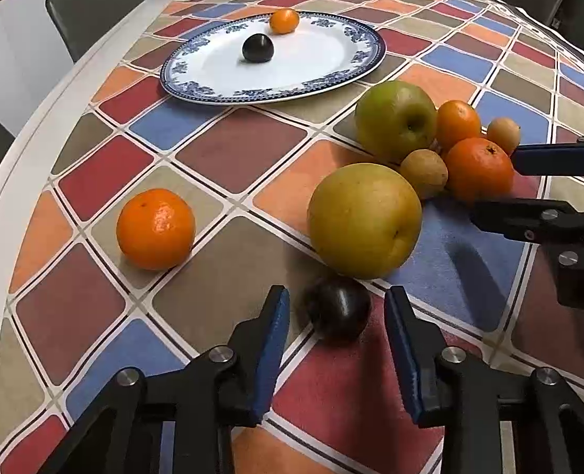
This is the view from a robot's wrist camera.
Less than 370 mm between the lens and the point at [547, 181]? Yep
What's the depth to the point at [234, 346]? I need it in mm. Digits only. 91
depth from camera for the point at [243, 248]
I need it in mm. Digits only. 159
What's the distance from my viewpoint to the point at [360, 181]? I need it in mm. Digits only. 118
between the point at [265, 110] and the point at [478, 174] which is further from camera point at [265, 110]
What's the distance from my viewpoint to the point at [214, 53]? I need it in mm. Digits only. 290
